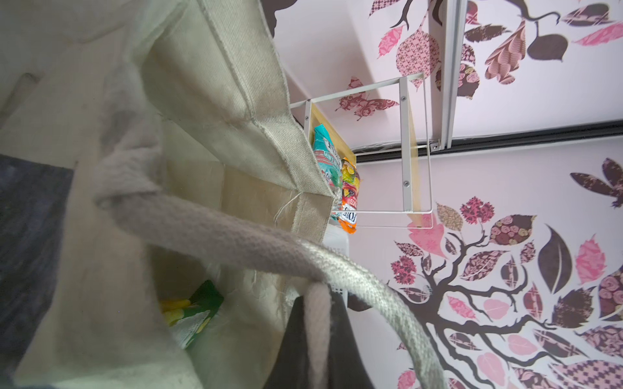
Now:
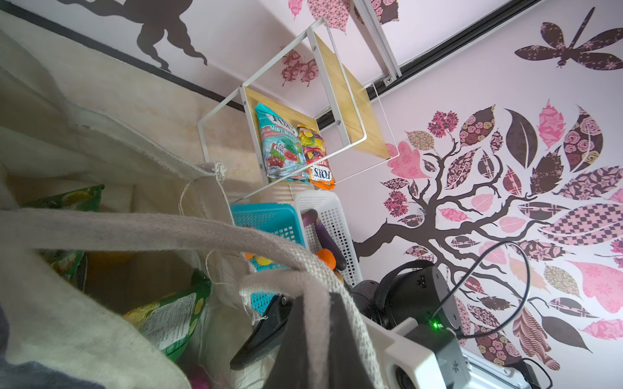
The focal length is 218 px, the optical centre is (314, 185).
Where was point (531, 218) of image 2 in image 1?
[543, 348]
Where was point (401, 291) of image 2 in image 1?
out of view
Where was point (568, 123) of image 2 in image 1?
[609, 267]
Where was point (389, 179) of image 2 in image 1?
[404, 242]
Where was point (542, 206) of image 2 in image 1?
[559, 340]
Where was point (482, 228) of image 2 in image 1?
[487, 335]
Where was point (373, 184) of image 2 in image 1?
[387, 241]
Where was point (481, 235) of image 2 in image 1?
[484, 343]
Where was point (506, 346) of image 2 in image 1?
out of view
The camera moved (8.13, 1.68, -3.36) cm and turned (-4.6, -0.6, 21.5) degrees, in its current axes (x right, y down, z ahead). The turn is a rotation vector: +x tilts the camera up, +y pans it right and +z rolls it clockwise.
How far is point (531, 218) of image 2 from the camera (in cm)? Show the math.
Same point in image 1: (543, 348)
Lens distortion: small, but non-square pixels can throw off triangulation
Depth by eye ≈ 57.9 cm
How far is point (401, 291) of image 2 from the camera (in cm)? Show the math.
Same point in image 1: out of view, so can't triangulate
Depth by eye ≈ 24.3 cm
